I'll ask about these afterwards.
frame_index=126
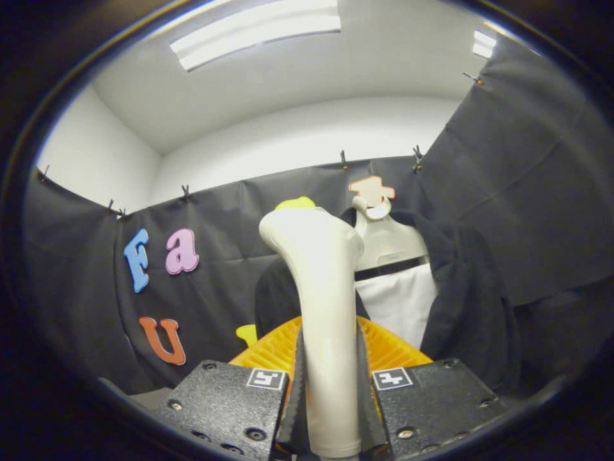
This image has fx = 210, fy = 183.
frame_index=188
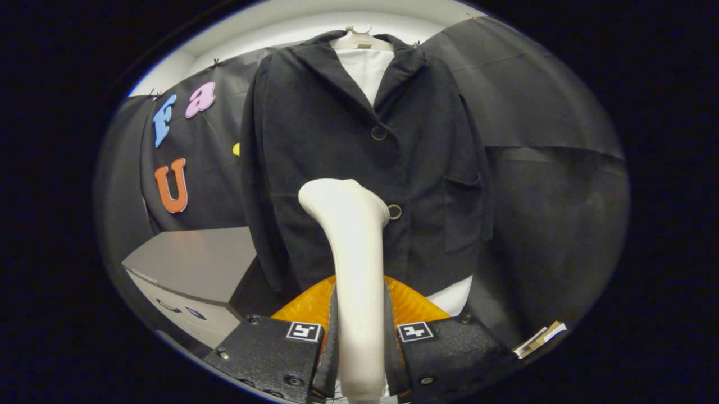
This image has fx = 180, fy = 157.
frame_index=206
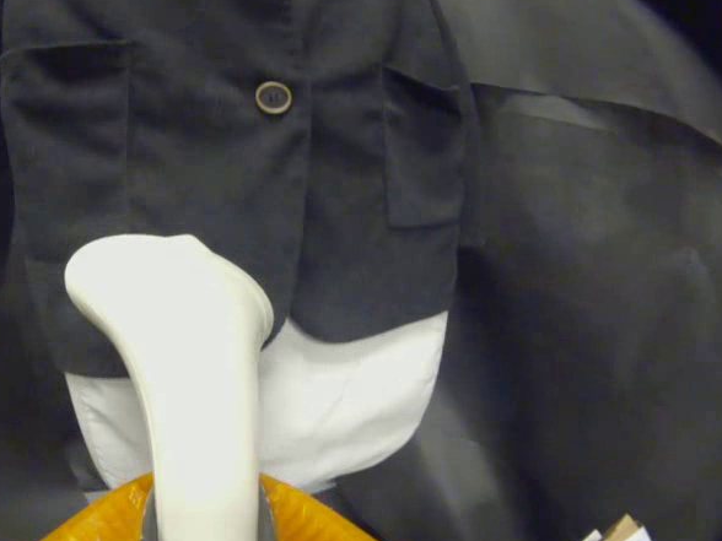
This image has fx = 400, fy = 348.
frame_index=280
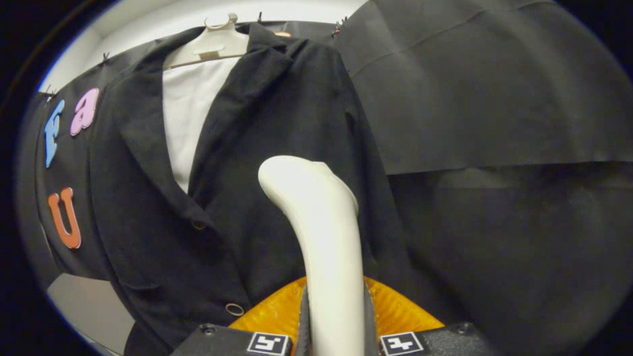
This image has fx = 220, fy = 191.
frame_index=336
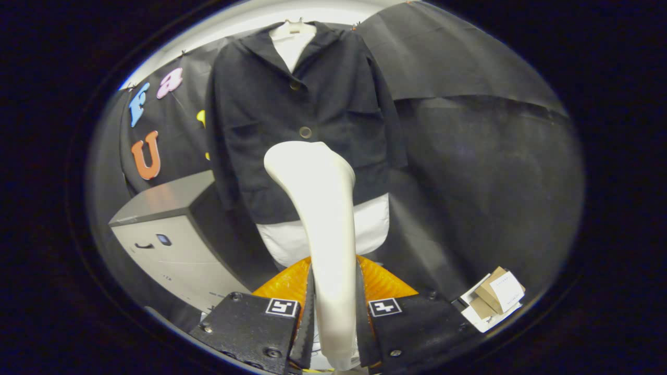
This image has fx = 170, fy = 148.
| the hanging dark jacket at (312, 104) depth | 29.4 cm |
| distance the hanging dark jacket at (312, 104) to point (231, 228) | 39.1 cm |
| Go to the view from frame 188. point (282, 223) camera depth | 23.0 cm |
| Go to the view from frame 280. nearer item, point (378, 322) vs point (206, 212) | Point (378, 322) |
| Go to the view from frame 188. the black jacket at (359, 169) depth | 23.8 cm |
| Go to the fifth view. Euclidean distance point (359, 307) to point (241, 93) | 40.0 cm |
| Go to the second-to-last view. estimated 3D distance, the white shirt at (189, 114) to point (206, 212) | 13.2 cm |
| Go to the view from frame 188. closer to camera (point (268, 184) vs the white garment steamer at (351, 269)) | The white garment steamer at (351, 269) |
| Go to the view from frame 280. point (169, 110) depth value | 20.5 cm |
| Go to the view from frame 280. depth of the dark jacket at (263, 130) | 22.8 cm |
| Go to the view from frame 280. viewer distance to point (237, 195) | 21.4 cm |
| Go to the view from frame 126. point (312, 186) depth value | 87.7 cm |
